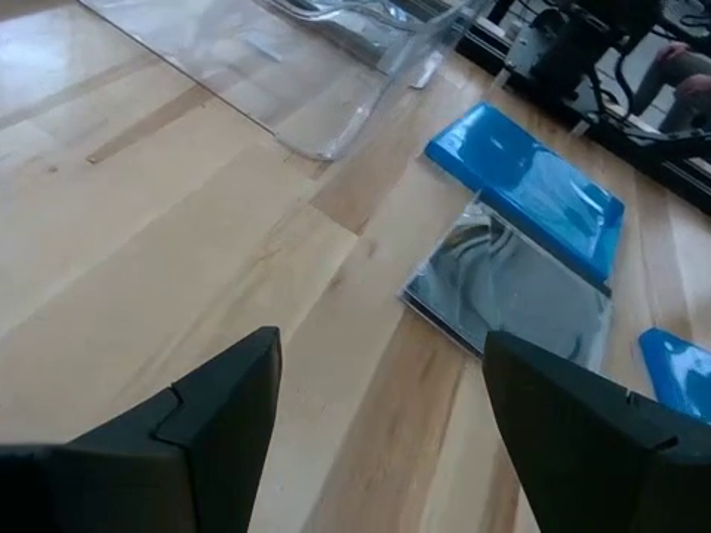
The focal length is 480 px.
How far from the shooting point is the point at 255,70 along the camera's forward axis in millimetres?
376

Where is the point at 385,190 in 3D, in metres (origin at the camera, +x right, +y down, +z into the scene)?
(0.022, -0.055, 0.348)

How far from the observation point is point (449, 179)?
0.394 metres

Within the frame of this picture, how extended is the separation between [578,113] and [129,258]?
1.748 feet

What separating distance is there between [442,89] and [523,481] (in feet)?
1.549

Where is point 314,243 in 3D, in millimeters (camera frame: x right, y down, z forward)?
(-24, -14, 287)

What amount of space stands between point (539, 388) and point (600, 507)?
2.0 centimetres

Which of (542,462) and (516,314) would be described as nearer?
(542,462)

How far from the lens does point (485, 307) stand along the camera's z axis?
1.018 ft

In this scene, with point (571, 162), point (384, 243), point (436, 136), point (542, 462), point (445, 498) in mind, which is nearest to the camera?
point (542, 462)

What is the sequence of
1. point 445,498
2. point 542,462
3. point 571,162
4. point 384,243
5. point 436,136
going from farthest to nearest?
point 571,162
point 436,136
point 384,243
point 445,498
point 542,462

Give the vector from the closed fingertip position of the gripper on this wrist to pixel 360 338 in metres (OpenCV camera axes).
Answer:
(-0.006, 0.018, 0.147)

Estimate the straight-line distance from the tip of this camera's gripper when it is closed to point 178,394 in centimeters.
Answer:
5.2

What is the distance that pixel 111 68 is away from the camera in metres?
0.309

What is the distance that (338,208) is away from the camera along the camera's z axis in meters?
0.315

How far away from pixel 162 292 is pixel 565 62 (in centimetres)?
52.7

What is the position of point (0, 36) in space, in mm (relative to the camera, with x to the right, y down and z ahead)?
(-215, -140, 285)

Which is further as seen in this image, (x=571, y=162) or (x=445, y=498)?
(x=571, y=162)

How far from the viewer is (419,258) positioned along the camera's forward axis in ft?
1.039

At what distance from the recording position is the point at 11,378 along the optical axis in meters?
0.178

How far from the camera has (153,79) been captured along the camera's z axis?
0.319 m

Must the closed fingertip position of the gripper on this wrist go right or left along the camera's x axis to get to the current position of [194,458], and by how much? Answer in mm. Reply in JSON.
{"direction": "left", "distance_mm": 28}

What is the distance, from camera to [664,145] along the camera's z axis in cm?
57.3

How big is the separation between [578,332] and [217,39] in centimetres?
35.3

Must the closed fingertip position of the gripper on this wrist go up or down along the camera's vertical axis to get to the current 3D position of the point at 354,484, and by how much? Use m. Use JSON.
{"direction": "down", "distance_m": 0.074}

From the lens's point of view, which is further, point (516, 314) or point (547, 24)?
point (547, 24)

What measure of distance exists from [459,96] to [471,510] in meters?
0.413
